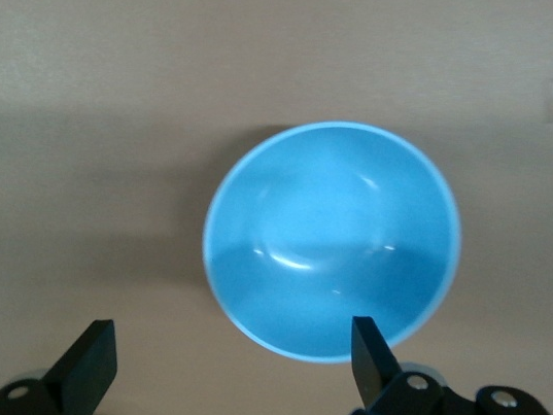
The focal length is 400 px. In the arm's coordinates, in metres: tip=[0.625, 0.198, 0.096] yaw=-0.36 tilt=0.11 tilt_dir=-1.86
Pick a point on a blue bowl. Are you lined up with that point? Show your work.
Blue bowl: at (332, 227)
Where the gripper would land: (242, 248)
Offset right in the image ≈ 0.058 m
Offset up in the image ≈ 0.007 m
Image right, in the arm's axes = (cos(yaw), sin(yaw)) = (cos(-0.36), sin(-0.36)) = (0.936, -0.352)
Image up, in the arm's axes = (-sin(yaw), cos(yaw)) = (0.352, 0.936)
Move = offset right × image right + offset up × image up = 0.058 × (0.936, -0.352) + 0.007 × (0.352, 0.936) = (0.057, -0.014) m
New position = tip + move = (0.625, 0.198) + (0.057, -0.014) = (0.682, 0.184) m
Length of the move = √(0.057² + (-0.014)²) = 0.059 m
Lined up (within 0.02 m)? 0.059 ≥ 0.02, so no
